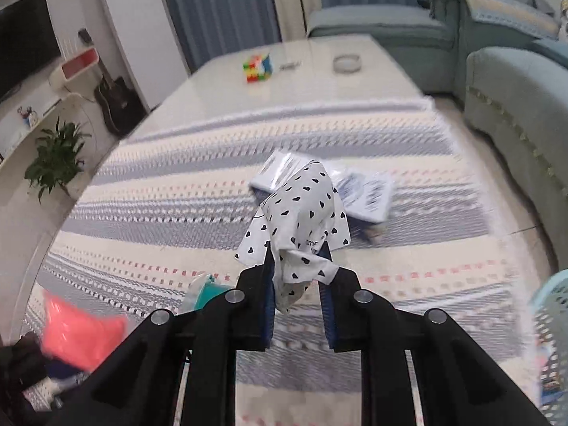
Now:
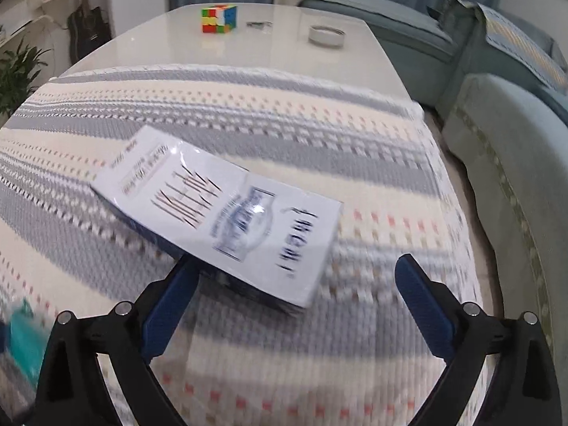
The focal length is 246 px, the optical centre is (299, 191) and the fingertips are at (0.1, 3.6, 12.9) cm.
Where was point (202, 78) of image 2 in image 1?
[273, 118]
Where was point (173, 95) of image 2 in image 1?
[259, 132]
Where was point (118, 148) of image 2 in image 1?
[249, 171]
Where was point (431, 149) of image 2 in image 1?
[443, 126]
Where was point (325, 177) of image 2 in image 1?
[381, 159]
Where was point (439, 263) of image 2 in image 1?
[461, 188]
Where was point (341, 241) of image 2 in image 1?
[400, 188]
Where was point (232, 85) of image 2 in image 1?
[299, 117]
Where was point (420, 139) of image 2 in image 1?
[434, 122]
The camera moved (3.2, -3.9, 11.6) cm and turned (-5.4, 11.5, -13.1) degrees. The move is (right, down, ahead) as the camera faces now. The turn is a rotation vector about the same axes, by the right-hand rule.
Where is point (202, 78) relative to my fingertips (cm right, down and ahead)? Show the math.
Match in image 1: (273, 118)
Lens distortion: too large to triangulate
Depth by eye ≈ 25.8 cm
Right of the camera ≈ -11.7 cm
Down from the camera ≈ -13.6 cm
From the fingertips = (right, down, depth) − fingertips = (-11.7, -13.6, 25.8) − (0.1, 3.6, 12.9) = (-11.8, -17.2, 12.9) cm
Would closing now pinch that exact spot? no
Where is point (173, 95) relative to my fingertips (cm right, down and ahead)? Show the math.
Match in image 1: (259, 132)
Lens distortion: too large to triangulate
Depth by eye ≈ 22.9 cm
Right of the camera ≈ -13.8 cm
Down from the camera ≈ -10.6 cm
From the fingertips = (right, down, depth) − fingertips = (-13.8, -10.6, 22.9) − (0.1, 3.6, 12.9) = (-13.9, -14.2, 10.0) cm
Would closing now pinch that exact spot? no
